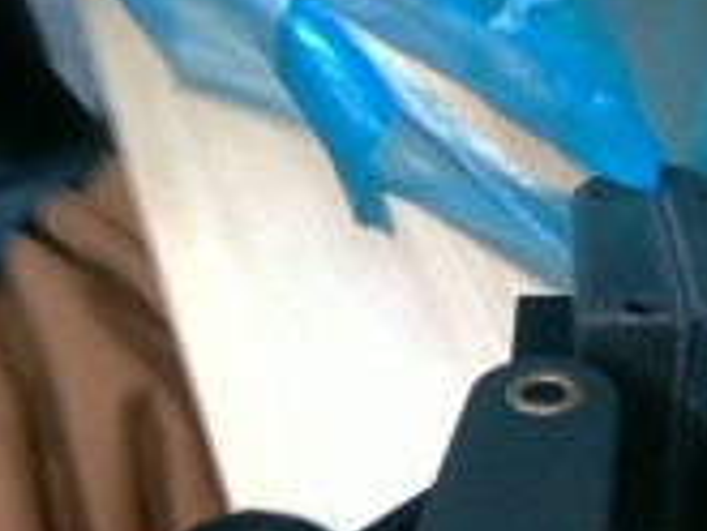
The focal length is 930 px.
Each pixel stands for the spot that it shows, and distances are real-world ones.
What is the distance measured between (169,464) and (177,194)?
0.089 meters

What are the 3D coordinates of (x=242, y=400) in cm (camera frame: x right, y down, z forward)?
(-3.1, 3.9, 29.1)

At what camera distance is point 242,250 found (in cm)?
31.4

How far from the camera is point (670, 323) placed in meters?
0.078

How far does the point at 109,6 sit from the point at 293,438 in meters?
0.207

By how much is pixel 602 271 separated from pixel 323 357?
20.1 cm

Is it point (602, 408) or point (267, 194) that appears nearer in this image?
point (602, 408)

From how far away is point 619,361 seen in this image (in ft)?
0.264

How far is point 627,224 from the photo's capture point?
0.095m

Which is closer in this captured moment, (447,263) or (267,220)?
(447,263)

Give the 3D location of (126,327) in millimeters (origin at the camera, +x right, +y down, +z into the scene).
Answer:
(-77, 21, 351)

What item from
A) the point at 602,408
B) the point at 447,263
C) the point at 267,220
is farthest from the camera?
the point at 267,220

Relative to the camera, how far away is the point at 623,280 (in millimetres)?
85

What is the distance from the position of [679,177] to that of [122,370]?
0.818 feet

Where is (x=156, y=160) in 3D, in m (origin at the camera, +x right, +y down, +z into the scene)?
(-0.067, -0.038, 0.347)

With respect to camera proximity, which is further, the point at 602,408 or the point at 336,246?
the point at 336,246

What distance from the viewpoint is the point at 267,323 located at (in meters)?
0.298

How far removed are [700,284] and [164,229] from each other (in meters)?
0.267

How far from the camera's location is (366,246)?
0.293 m

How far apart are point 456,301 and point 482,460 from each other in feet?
0.672

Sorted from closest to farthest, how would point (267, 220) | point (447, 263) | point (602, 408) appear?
point (602, 408)
point (447, 263)
point (267, 220)

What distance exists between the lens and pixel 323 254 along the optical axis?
0.299 meters

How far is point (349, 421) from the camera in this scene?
0.891ft
